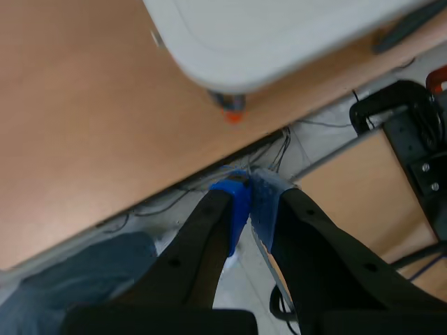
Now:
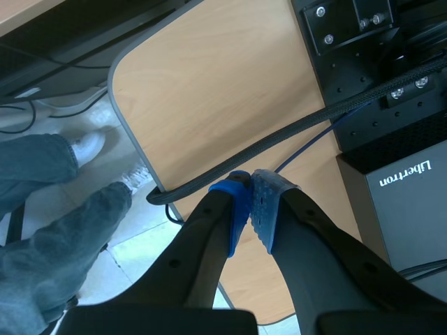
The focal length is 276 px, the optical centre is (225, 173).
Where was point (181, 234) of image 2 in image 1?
on the gripper
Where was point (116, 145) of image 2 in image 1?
hidden
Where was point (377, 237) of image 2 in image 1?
out of view
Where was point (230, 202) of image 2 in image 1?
on the gripper
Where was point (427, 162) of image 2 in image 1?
out of view
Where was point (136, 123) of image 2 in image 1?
hidden
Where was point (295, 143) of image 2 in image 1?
[410, 267]
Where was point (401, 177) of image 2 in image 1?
out of view
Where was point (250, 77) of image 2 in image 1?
[367, 213]
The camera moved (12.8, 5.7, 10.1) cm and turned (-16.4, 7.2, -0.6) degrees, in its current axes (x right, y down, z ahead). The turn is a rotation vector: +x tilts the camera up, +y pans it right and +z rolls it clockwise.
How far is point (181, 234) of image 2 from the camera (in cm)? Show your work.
Same point in image 1: it moves with the camera, so can't triangulate
Estimated depth ≈ 8.0 cm
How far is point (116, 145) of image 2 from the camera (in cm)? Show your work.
Same point in image 1: hidden, so can't triangulate
Estimated depth ≈ 106.4 cm
